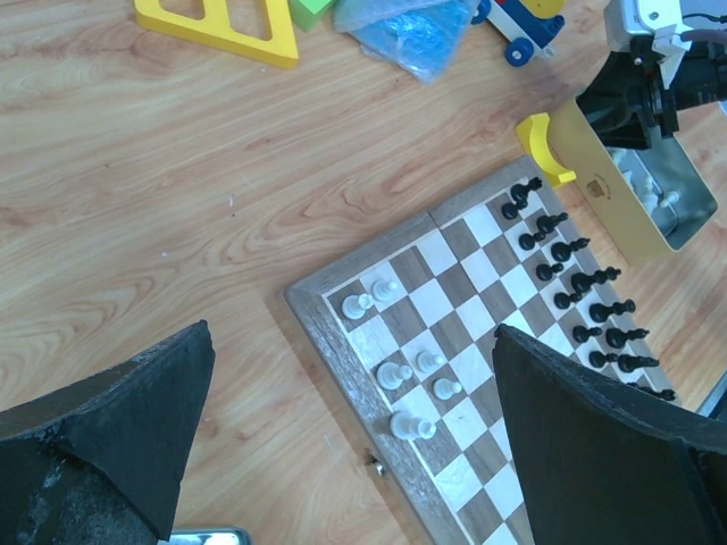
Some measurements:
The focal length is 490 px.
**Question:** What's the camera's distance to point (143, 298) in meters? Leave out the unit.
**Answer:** 0.335

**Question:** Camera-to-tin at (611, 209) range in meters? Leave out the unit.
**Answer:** 0.513

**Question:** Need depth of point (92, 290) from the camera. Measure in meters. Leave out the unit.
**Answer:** 0.323

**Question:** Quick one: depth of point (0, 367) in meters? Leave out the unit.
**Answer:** 0.293

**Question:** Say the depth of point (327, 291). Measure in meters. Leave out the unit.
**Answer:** 0.361

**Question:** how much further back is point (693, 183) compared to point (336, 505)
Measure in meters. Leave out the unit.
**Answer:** 0.201

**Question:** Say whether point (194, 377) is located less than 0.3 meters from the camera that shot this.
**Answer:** yes

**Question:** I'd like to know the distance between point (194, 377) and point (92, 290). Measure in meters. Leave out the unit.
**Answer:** 0.236

